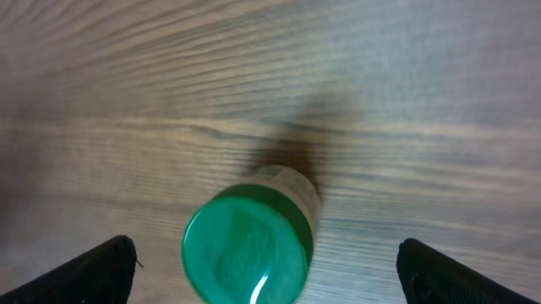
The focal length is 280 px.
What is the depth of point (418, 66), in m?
0.177
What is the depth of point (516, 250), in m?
0.176
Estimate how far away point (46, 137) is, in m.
0.262
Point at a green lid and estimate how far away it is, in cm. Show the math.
Location: (247, 254)
Opposite edges: (182, 249), (310, 249)
Size in the image = 310 - 182 = 128 px
Actual size ~ 6.5 cm
Distance = focal length * actual size / size in the image = 280 * 6.5 / 128 = 14.2 cm
